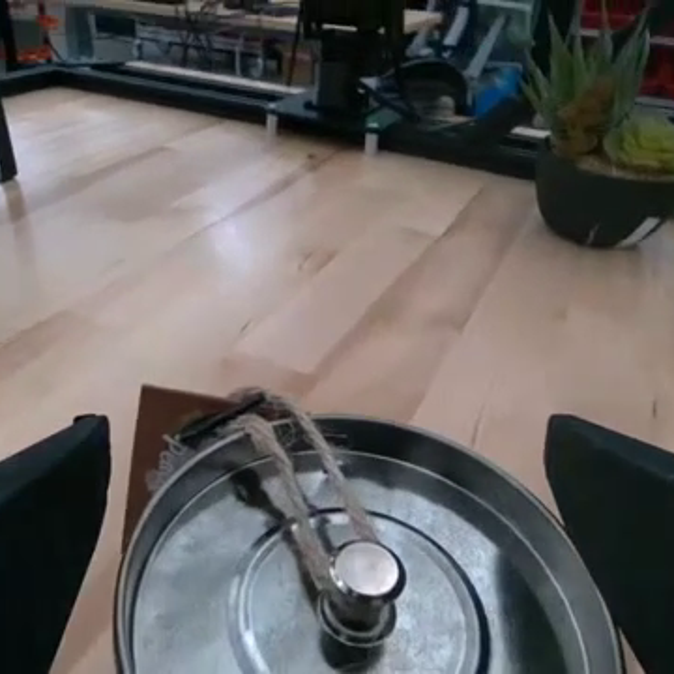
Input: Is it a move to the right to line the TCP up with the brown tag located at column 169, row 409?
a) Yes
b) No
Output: b
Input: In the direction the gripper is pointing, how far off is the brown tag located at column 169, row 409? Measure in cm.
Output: 1.4 centimeters.
